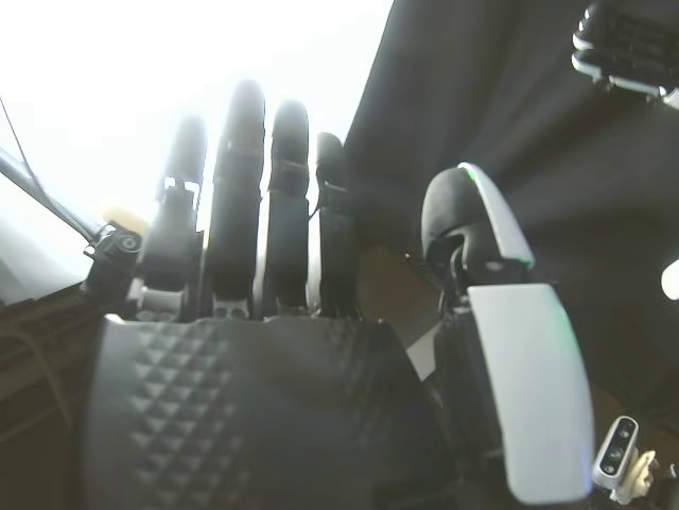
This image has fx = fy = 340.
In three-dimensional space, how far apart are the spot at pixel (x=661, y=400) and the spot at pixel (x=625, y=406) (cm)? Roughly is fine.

Just about 7 centimetres.

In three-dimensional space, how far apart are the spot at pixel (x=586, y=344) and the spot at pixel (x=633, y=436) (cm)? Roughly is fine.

Just about 45 centimetres.

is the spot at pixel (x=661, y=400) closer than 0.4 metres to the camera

nope

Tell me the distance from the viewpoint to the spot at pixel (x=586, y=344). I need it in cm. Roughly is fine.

Somewhere near 68 centimetres.

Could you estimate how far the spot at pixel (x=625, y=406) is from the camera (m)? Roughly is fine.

0.69 metres, roughly.

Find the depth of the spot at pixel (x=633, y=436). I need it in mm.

Estimated at 298 millimetres.

